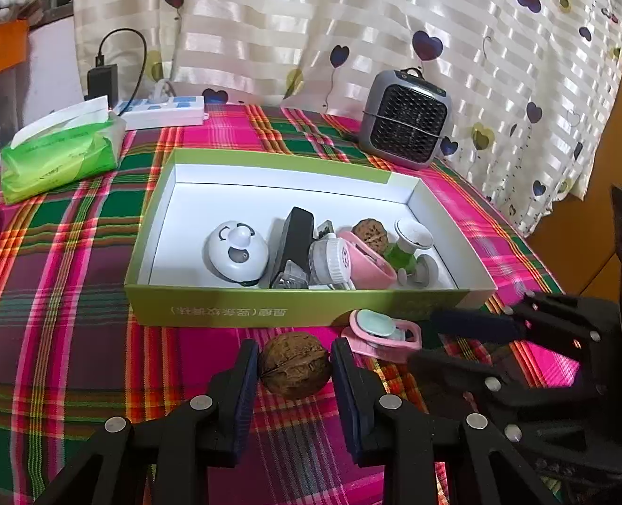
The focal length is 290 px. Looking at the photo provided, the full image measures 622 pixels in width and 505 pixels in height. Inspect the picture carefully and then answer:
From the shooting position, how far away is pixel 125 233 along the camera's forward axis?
17.8cm

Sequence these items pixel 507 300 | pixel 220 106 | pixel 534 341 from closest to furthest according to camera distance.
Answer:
pixel 534 341
pixel 507 300
pixel 220 106

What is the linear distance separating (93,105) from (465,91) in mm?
636

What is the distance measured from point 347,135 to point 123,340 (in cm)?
41.0

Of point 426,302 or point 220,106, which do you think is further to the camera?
point 220,106

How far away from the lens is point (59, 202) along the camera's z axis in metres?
0.183

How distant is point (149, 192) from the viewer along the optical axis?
0.218 metres

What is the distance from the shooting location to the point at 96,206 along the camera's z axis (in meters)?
0.190

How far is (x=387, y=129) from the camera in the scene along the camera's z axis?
1.189ft

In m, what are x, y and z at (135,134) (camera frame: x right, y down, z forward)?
(-0.222, -0.157, 0.302)

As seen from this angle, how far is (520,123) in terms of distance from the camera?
0.617 meters

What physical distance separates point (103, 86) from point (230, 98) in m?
0.224

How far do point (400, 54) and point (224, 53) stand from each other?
32.4cm

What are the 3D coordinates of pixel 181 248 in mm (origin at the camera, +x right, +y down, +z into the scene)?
(-86, -4, 181)

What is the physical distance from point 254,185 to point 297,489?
0.232 m

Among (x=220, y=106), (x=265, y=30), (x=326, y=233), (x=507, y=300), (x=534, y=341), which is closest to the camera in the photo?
(x=534, y=341)

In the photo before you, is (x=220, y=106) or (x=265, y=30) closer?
(x=265, y=30)

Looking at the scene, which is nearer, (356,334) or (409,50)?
(356,334)

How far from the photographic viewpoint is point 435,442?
6.1 centimetres

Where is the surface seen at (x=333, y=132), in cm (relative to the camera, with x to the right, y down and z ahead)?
(3.7, -19.3, 43.6)

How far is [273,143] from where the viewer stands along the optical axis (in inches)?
13.62

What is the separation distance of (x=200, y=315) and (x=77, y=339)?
0.252 ft

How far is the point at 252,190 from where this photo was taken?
0.248m
